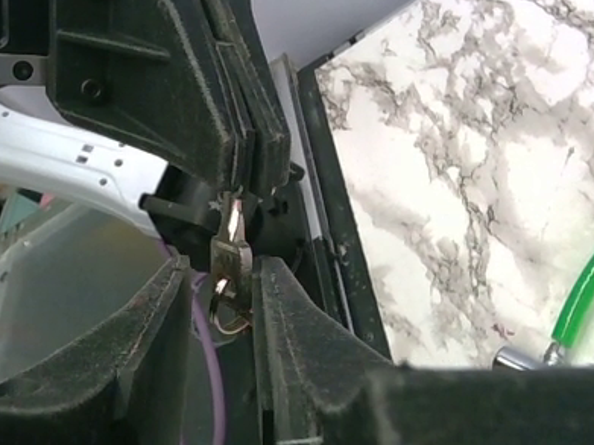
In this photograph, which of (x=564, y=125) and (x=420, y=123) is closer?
(x=564, y=125)

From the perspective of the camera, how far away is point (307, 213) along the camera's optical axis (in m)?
0.551

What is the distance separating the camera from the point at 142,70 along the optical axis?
0.149m

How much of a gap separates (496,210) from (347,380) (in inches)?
15.28

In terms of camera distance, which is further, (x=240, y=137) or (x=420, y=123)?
(x=420, y=123)

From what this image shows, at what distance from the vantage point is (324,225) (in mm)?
530

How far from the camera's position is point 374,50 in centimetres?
61.4

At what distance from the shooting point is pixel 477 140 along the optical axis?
1.574 ft

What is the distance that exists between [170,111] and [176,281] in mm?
43

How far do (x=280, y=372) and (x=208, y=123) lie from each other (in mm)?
63

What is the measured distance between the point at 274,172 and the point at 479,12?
49.1cm

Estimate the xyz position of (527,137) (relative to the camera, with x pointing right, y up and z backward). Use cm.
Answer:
(17.1, 6.4, -45.4)

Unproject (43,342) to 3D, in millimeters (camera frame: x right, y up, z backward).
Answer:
(-305, -145, -699)

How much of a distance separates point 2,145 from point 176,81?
0.373m

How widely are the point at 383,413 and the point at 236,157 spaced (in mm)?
95

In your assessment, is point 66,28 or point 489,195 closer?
point 66,28

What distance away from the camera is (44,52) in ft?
0.567

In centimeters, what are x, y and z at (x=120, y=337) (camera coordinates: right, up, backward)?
(-2.7, -1.8, -9.1)

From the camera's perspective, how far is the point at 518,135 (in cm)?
45.8

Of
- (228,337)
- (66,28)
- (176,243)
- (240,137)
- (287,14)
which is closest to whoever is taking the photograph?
(240,137)

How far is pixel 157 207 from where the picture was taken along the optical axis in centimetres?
41.6

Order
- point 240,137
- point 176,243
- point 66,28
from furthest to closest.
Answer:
point 176,243
point 66,28
point 240,137

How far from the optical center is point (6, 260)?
0.877 metres
